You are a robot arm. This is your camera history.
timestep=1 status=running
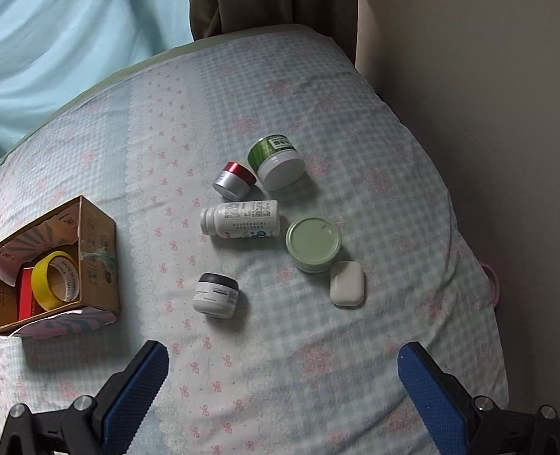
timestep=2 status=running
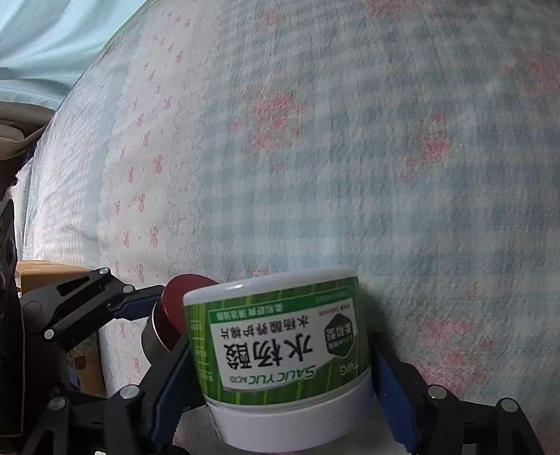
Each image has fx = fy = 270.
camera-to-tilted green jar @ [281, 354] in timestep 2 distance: 6.8 centimetres.
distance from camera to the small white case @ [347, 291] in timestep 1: 32.9 centimetres.
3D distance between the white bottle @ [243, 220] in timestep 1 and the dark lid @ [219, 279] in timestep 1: 8.3 centimetres.
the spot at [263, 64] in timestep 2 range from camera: 16.2 centimetres.
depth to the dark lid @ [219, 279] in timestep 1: 32.5 centimetres.
